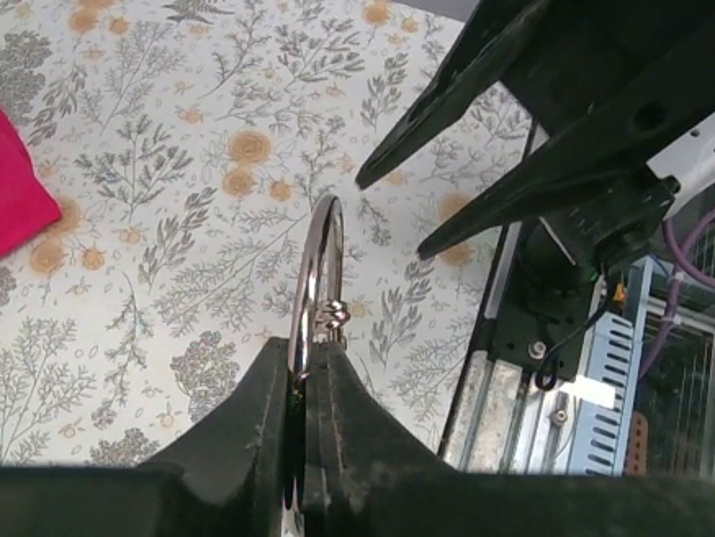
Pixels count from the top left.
Find the distance between the point at (416, 331) and the camera. A rough figure will do.
Answer:
52cm
Estimate depth: the point at (130, 177). A rough figure will do.
Answer:
56cm
Would you say the point at (12, 272) is behind the point at (177, 79), depth-wise, from the camera's view? Yes or no?
Answer:
No
Please report the distance between the lens and the point at (64, 58). A rough figure will do.
Answer:
62cm
What distance separates the point at (64, 79) from the camera? A rough figure will do.
Answer:
61cm
The point at (329, 0) — depth? A rough figure will do.
Answer:
69cm
